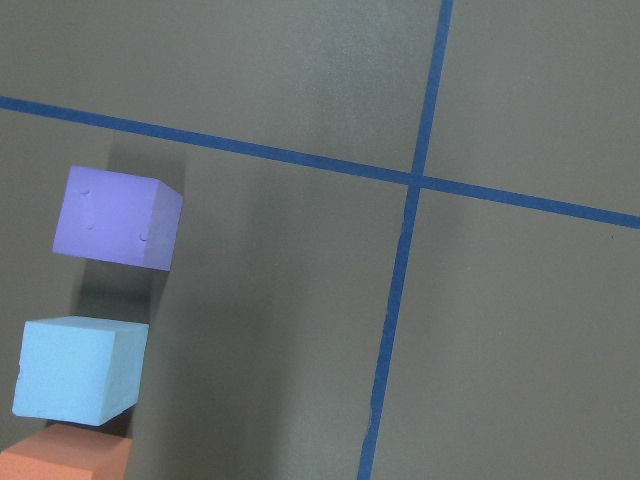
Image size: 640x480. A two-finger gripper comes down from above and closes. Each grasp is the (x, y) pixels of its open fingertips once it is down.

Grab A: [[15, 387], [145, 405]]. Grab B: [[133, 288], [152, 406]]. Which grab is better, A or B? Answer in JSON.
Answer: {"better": "A", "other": "slips"}

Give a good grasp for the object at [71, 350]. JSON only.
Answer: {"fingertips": [[81, 427], [108, 307]]}

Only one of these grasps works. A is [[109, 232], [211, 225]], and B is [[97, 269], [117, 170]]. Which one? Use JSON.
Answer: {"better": "B", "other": "finger_hits_object"}

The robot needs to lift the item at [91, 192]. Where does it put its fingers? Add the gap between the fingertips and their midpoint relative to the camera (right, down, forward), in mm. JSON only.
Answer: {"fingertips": [[75, 264], [159, 172]], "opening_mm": 90, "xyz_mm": [-149, -15, 339]}

